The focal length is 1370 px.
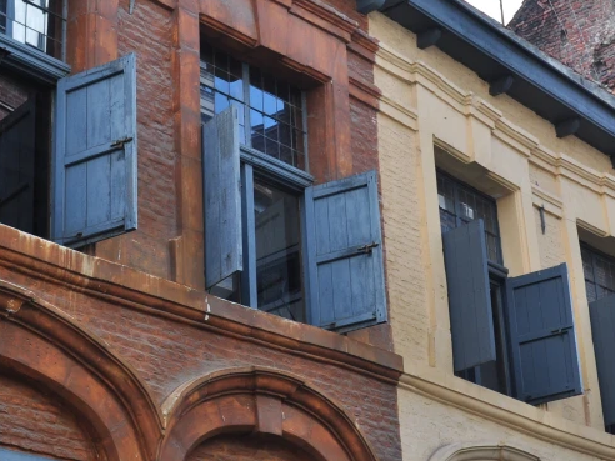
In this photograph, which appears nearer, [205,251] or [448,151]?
[205,251]

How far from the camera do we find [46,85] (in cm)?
1016

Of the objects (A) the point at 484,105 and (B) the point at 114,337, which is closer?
(B) the point at 114,337

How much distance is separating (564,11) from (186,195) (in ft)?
51.9

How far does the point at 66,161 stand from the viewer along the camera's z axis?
9.70m

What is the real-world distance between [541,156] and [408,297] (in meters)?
3.69

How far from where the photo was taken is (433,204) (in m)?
13.4

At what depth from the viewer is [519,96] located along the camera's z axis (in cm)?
1541

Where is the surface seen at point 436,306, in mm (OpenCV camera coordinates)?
(1203, 709, 12877)

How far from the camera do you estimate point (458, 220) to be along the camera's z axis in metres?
14.3

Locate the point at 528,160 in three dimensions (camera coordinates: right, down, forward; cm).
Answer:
(244, -78, 1531)

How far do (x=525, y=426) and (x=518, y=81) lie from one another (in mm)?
3945

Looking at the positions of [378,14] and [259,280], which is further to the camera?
[378,14]

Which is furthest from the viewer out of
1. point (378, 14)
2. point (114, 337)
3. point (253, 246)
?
point (378, 14)

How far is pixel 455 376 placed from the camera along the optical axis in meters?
12.8

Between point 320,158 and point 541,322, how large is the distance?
121 inches

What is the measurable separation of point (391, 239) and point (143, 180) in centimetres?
319

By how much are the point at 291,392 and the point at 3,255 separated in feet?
9.38

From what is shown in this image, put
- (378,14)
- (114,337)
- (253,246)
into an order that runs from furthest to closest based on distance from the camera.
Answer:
(378,14), (253,246), (114,337)

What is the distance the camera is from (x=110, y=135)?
377 inches

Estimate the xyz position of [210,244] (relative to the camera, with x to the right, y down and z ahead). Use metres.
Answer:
(-0.74, 0.11, 10.54)

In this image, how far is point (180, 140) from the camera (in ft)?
35.2

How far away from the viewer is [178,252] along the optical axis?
10.3 meters
